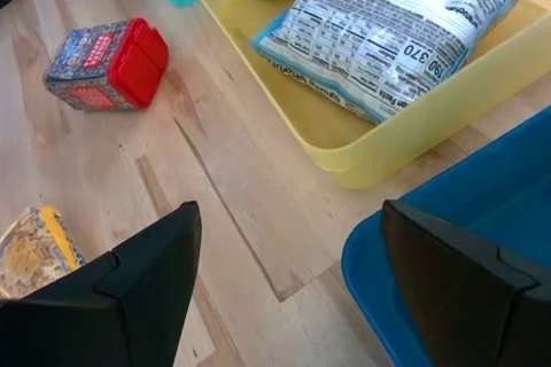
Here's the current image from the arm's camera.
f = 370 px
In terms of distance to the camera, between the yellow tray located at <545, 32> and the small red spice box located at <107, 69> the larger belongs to the small red spice box.
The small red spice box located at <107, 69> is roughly 10 centimetres across.
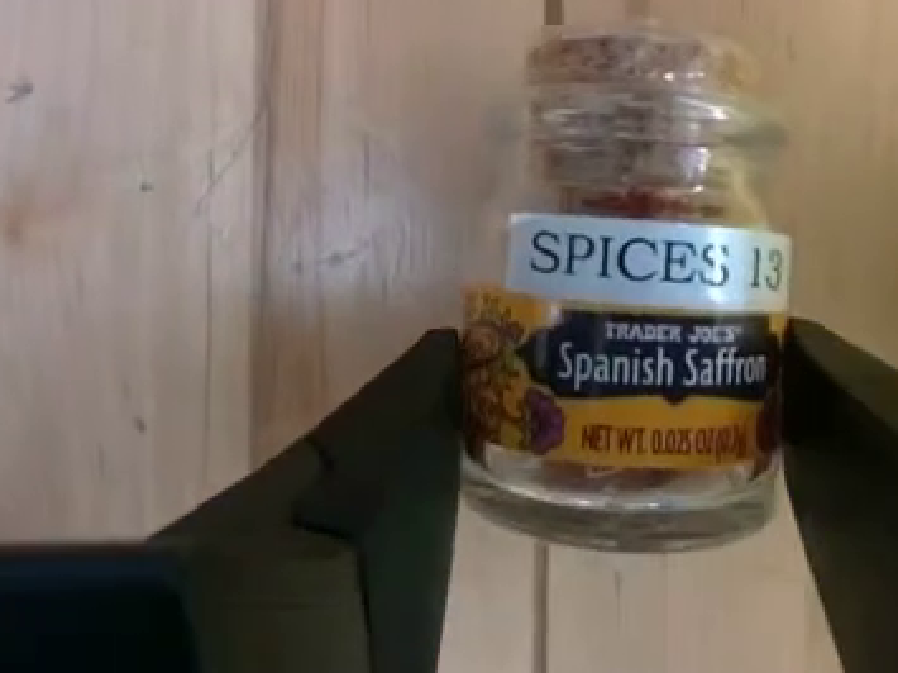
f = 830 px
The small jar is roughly 4 centimetres across.
